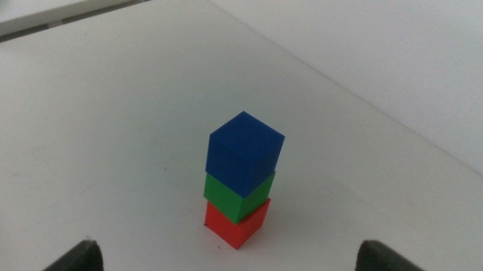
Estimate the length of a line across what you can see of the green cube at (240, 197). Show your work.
Physical size ≈ 6.2 cm
Edges: (207, 198), (266, 197)
Size in pixels = sqrt((266 - 207)^2 + (198 - 197)^2) = 59 px
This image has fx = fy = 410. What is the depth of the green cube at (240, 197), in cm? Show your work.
Depth = focal length * physical size / size in pixels = 410 * 6.2 / 59 = 43.1 cm
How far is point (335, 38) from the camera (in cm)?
65.8
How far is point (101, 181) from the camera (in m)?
0.499
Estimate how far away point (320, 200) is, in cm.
52.2
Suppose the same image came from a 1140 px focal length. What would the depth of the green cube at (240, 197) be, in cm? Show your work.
Depth = focal length * physical size / size in pixels = 1140 * 6.2 / 59 = 119.8 cm
